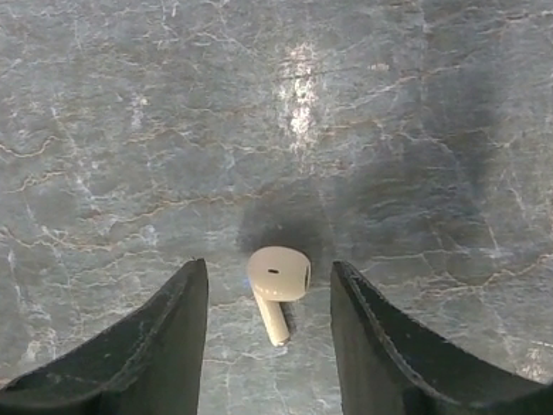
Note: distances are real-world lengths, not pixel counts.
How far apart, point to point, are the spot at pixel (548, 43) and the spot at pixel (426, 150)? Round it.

4cm.

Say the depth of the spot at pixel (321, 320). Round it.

16cm.

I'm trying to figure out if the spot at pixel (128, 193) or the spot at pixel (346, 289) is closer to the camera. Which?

The spot at pixel (346, 289).

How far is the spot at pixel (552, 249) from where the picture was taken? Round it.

14cm.

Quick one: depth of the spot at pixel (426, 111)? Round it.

14cm.

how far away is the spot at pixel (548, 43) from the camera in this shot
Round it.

13cm.

